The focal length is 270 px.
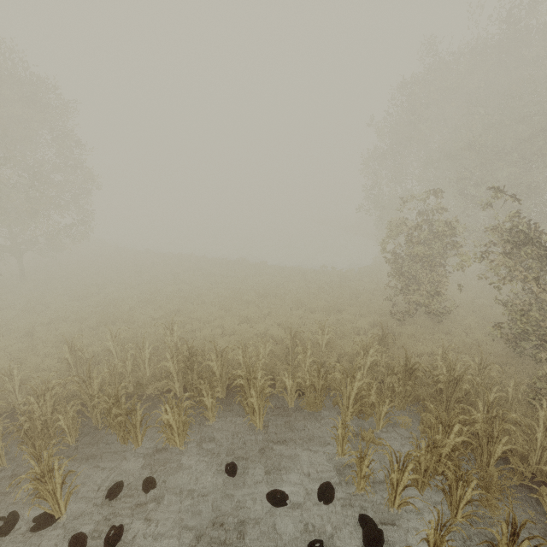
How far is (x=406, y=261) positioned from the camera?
39.5 ft

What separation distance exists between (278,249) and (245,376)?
1062 inches

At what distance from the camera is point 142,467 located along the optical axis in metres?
6.44

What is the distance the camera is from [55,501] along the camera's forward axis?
17.2 feet

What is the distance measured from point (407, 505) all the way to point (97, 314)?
14.5 m

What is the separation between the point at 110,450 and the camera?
684cm

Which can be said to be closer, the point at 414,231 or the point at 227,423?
the point at 227,423

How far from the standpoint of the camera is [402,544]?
5023mm

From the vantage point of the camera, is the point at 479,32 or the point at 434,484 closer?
the point at 434,484

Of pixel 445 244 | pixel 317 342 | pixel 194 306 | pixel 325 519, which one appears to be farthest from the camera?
pixel 194 306

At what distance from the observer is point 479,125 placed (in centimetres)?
1526

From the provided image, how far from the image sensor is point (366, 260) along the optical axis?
26.9 m

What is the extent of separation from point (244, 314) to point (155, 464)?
7461 mm

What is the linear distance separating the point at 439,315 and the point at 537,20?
18288mm

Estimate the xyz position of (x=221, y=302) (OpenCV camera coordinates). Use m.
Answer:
(-2.96, 1.64, 15.64)

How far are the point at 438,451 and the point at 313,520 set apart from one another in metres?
2.85

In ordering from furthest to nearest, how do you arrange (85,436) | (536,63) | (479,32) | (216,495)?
(479,32), (536,63), (85,436), (216,495)

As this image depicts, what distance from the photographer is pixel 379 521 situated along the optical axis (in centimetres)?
536

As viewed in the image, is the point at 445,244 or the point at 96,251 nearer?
the point at 445,244

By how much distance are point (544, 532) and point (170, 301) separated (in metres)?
14.8

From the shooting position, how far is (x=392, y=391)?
8.12 metres

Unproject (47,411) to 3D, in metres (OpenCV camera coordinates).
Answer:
(-5.68, 3.47, 6.87)
